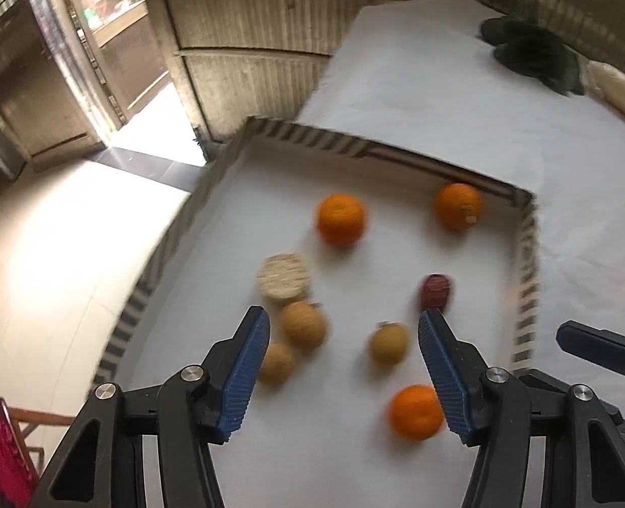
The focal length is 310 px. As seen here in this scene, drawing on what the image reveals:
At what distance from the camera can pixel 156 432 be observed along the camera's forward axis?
0.229ft

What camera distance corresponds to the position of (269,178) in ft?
0.77

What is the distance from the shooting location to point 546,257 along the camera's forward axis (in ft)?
0.63

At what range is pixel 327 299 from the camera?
0.19 m

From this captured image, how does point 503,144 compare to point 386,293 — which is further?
point 503,144

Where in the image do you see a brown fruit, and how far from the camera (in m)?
(389, 342), 0.158 m

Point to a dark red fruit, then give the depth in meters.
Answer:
[436, 290], 0.170 meters

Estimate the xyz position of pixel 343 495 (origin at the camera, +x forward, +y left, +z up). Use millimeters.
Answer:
(138, -14, -138)

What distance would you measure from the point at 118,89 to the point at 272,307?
1.88m

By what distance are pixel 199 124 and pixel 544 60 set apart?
116.3 centimetres

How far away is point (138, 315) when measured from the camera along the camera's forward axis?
172 mm

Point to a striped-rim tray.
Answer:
(526, 264)

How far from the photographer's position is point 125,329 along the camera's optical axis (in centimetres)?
16.2

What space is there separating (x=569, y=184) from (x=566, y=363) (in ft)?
0.57

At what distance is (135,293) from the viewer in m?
0.17

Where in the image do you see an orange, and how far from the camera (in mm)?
(417, 412), 135 mm

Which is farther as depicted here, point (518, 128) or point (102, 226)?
point (102, 226)

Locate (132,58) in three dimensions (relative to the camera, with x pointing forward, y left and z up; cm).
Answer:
(133.5, 109.7, 111.3)

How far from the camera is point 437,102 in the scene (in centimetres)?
27.3

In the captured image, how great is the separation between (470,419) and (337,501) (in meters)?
0.13

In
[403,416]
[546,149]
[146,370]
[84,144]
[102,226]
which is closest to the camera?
[403,416]
